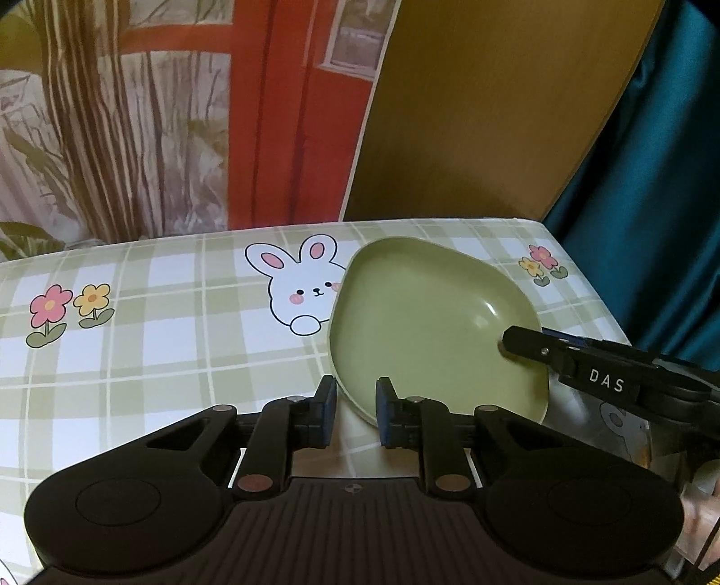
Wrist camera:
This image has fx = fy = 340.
Which object, the green teardrop-shaped plate at pixel 431,324 or the spot at 335,167, has more distance to the camera?
I'd go with the spot at 335,167.

Which object, the orange-printed panel at pixel 279,112 or the tan board at pixel 486,112, has more distance to the camera?
I'd go with the tan board.

Which object, the spot at 288,86 or the spot at 282,211, has more distance to the camera?
I'd go with the spot at 282,211.

Which object, the spot at 153,231 or the checked tablecloth at pixel 157,315, has more distance to the camera?
I'd go with the spot at 153,231.

Which object, the spot at 124,158 or the spot at 148,47, has more distance to the camera?
I'd go with the spot at 124,158.

i need the depth for the spot at 411,323
[metres]
I'd estimate 0.215 metres.

What is the direct line distance between the orange-printed panel at pixel 279,112 and the checked tablecloth at pixel 157,315, in metres?
It's about 0.166 metres.

Between the spot at 335,167 and the spot at 153,231, what's the distance, in metres?
The distance is about 0.176 metres.

